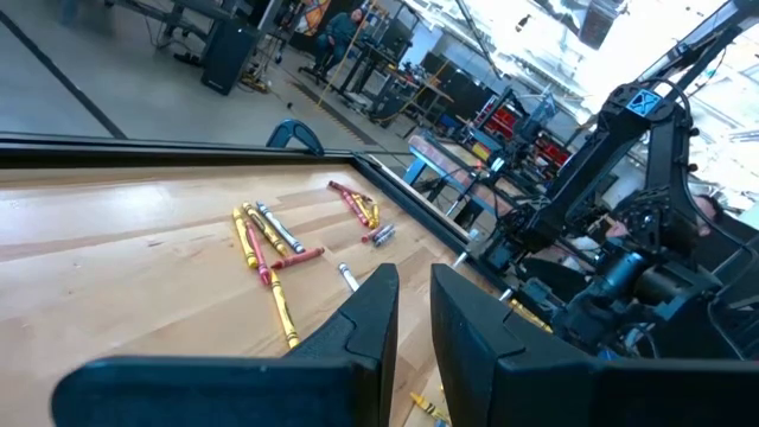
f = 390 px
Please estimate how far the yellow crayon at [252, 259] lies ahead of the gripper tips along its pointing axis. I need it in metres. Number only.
0.243
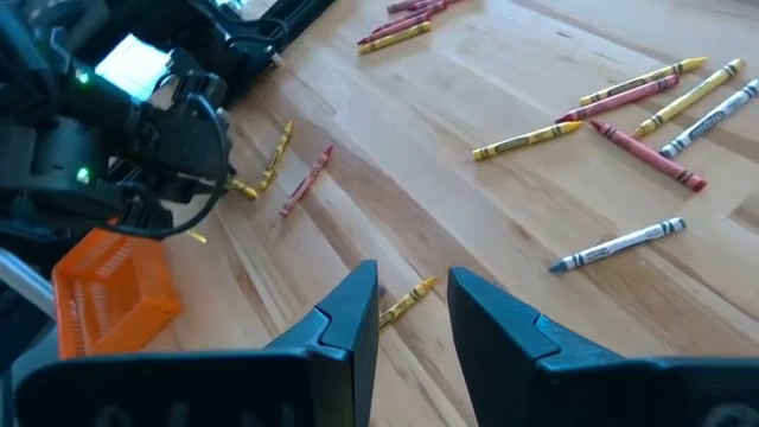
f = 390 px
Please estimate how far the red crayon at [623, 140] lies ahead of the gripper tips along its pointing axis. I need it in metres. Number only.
0.200
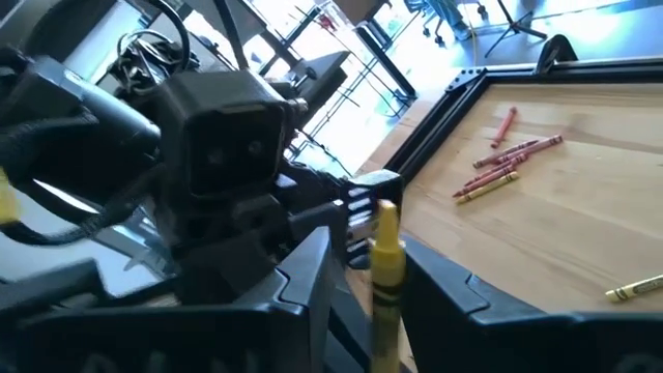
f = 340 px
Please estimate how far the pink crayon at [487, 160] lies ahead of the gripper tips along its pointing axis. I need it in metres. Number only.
0.383
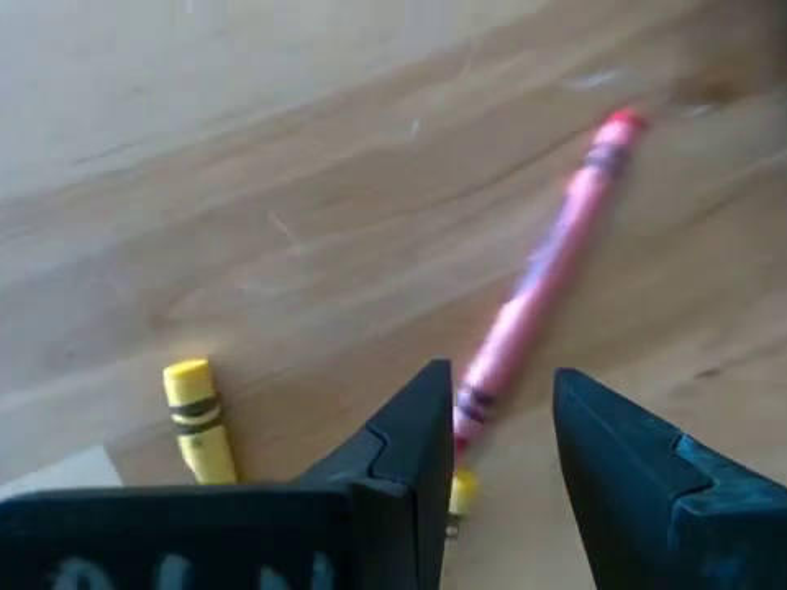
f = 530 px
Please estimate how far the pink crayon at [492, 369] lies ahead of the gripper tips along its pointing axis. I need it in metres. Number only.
0.016
